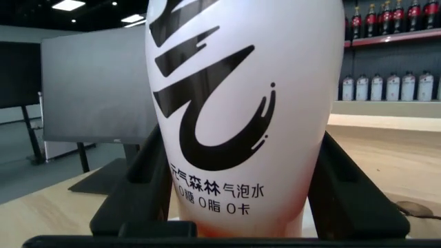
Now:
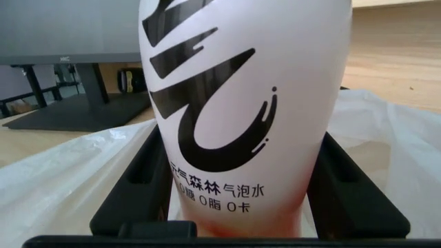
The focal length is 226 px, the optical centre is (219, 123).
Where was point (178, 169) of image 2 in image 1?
on the gripper
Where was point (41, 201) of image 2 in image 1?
out of view
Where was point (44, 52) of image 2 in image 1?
[103, 134]
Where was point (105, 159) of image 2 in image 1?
hidden
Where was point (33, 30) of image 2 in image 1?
[98, 119]
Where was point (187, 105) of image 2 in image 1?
on the gripper
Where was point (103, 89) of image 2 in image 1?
hidden
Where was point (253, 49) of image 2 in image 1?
moved
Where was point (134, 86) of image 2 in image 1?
hidden
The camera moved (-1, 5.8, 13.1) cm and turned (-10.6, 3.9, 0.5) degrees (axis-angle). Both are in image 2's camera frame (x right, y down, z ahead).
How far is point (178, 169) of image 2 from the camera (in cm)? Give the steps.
In image 1: it moves with the camera, so can't triangulate
Depth by eye ≈ 8.3 cm
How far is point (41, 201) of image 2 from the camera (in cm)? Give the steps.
In image 1: out of view, so can't triangulate
Depth by eye ≈ 11.8 cm
